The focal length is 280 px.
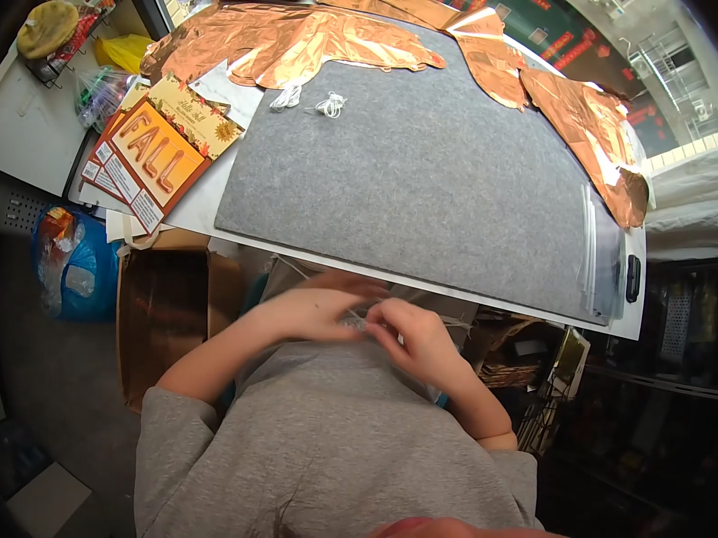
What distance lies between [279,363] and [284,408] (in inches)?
5.92

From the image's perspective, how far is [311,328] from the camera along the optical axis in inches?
13.10

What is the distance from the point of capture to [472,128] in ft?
1.065

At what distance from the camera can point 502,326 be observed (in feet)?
2.235

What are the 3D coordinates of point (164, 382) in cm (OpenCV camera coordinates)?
(-27.0, 16.0, 28.9)

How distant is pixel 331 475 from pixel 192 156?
35.8cm

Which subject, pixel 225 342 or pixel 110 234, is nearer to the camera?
pixel 225 342

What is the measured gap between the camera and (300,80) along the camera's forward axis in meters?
0.285

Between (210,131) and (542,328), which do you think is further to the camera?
(542,328)

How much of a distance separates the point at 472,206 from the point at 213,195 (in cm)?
30.8

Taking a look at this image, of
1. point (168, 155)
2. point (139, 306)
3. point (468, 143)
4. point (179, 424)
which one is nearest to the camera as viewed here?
point (179, 424)

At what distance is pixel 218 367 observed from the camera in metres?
0.302

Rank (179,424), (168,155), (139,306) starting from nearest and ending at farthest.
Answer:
(179,424) < (168,155) < (139,306)

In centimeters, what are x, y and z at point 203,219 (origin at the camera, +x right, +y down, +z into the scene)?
(-17.5, -5.5, 27.2)

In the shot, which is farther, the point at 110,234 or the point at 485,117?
the point at 110,234

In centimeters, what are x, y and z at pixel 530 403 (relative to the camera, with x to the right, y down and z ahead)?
(52.2, 40.8, 64.4)

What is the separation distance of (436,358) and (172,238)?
0.628m

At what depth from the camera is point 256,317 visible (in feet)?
1.083

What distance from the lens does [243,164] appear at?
0.891ft

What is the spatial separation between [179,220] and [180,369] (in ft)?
0.648

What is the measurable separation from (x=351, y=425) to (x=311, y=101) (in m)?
0.369

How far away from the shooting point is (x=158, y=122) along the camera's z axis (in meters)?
0.253

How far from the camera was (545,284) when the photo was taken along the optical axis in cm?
33.4
